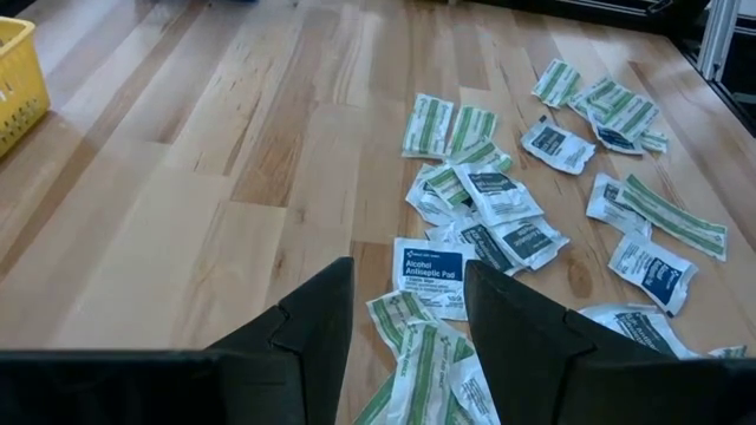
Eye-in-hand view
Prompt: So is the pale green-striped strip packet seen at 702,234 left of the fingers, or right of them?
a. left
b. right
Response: b.

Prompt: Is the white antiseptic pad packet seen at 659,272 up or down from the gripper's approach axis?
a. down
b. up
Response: a.

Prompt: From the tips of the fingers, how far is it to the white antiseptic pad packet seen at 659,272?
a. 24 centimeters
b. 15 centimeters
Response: a.

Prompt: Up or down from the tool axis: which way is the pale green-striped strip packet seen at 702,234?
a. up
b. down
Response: b.

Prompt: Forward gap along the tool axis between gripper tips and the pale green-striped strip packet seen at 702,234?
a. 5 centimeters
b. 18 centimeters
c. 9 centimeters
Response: b.

